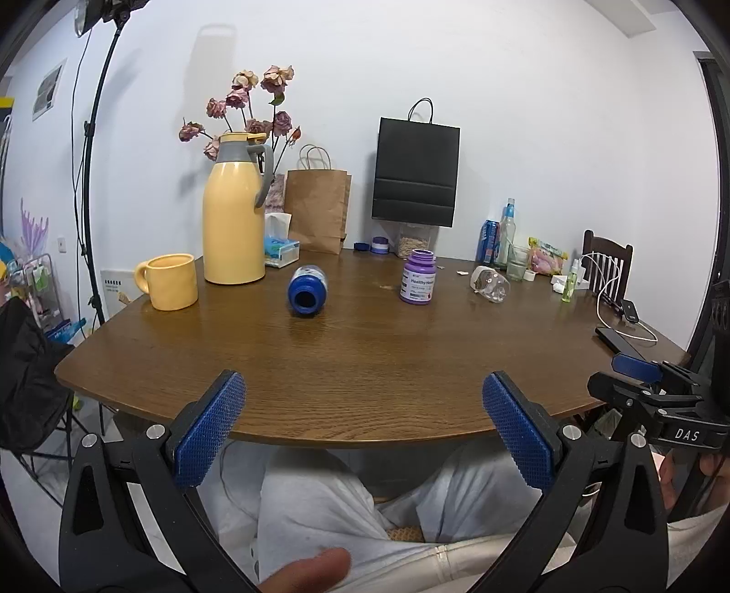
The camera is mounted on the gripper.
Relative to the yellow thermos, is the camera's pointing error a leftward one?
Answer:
no
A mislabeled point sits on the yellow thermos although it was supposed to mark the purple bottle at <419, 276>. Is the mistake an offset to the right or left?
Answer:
left
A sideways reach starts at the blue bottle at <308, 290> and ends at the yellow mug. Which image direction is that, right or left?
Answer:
left
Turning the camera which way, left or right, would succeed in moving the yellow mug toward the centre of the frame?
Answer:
left
